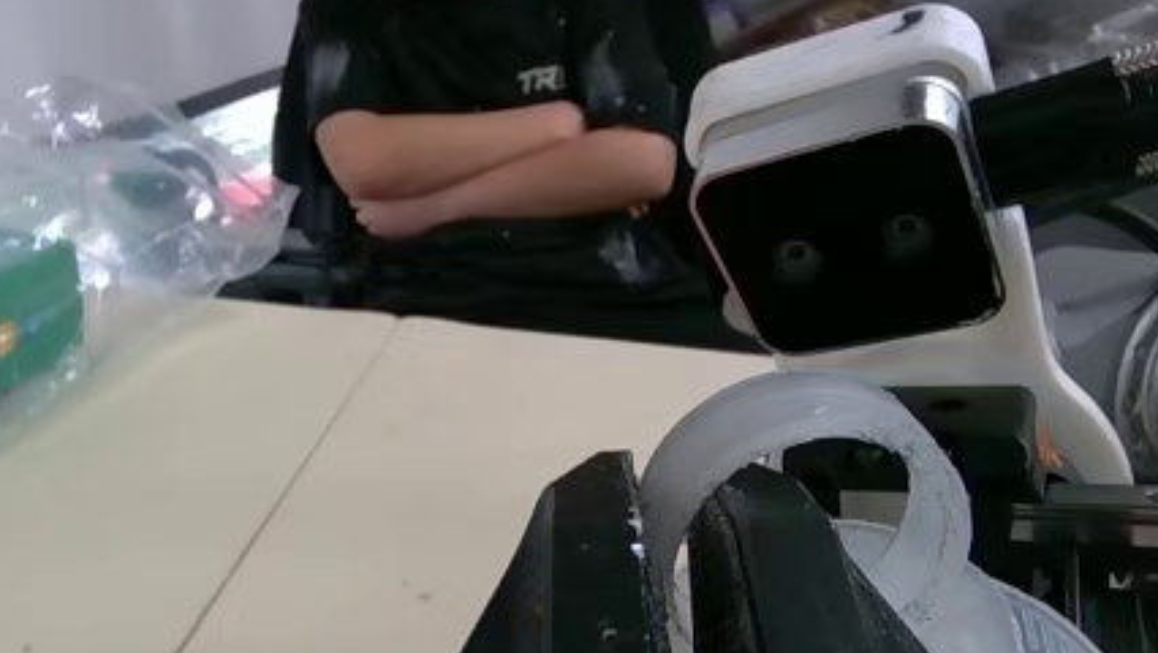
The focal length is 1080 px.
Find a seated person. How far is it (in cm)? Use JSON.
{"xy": [471, 74], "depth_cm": 109.0}
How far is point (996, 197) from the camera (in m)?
0.160
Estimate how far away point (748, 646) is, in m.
0.070
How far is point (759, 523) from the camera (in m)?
0.081
